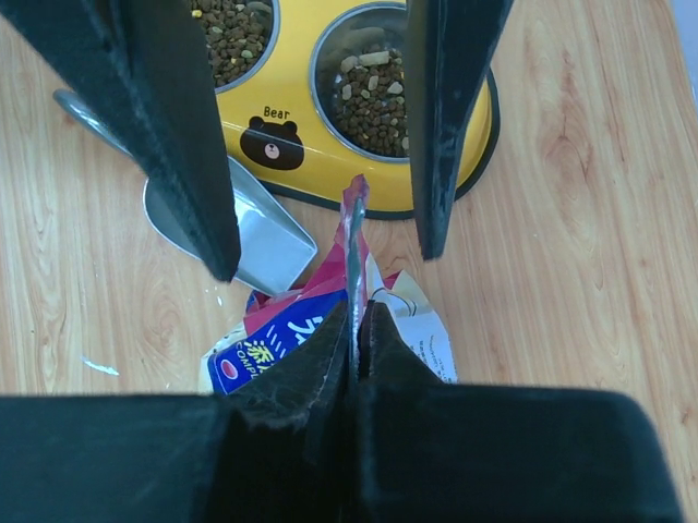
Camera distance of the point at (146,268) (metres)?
0.396

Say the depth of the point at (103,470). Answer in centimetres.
3.3

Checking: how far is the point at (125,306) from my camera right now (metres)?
0.392

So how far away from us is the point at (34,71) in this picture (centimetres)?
40.4

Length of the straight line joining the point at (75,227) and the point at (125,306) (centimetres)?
7.8

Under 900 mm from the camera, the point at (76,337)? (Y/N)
Y.

